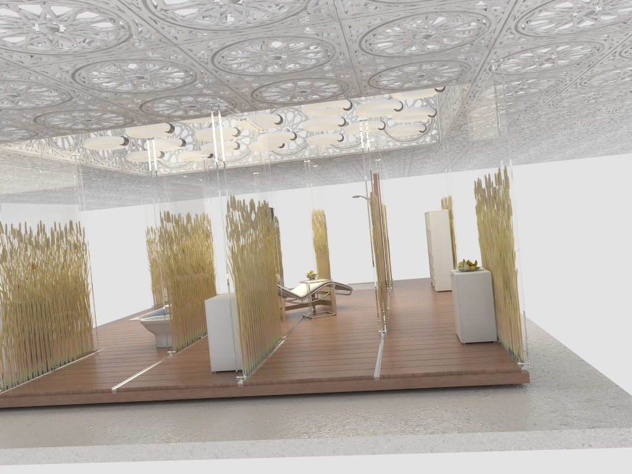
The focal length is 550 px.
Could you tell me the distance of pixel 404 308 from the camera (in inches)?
328

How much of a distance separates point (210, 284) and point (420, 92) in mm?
4009

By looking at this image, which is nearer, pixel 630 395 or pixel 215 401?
pixel 630 395

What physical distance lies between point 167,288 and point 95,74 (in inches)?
107

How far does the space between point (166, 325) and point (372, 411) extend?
313 cm

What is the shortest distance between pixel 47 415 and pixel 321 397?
257cm

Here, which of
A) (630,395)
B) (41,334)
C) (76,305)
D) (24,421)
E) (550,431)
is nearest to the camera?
(550,431)

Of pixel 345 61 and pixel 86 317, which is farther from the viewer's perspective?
pixel 86 317

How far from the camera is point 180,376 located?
17.9ft

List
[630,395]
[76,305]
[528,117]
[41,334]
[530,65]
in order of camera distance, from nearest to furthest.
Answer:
[630,395] < [530,65] < [41,334] < [76,305] < [528,117]

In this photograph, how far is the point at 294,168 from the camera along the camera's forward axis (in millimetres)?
12797

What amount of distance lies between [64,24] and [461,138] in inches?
320

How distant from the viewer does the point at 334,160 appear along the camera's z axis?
12.0m

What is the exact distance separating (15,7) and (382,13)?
2.33 m

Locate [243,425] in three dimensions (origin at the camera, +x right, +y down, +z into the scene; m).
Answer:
(-0.57, 1.49, 4.34)

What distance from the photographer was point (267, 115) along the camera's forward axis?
319 inches

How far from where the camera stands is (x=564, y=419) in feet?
12.6

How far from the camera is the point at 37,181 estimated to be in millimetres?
6244

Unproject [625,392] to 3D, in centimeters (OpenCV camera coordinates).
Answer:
(242, 122, 428)

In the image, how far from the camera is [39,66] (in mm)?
4263

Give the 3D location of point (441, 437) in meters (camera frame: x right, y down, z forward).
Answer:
(0.87, 1.39, 3.80)

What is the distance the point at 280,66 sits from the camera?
190 inches

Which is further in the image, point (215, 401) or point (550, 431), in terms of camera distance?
point (215, 401)
